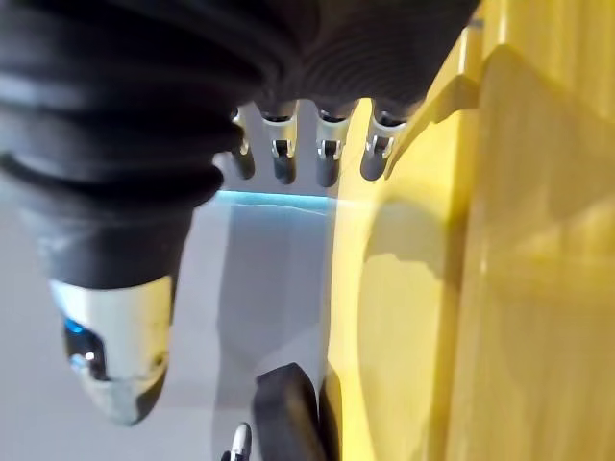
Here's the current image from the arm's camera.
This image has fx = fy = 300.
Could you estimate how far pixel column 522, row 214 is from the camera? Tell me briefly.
About 9.0 cm.
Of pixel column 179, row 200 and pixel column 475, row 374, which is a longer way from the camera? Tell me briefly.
It's pixel column 475, row 374.
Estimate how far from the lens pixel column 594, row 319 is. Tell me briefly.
Around 8.4 cm.
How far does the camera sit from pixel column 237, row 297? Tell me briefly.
Roughly 73.1 cm.
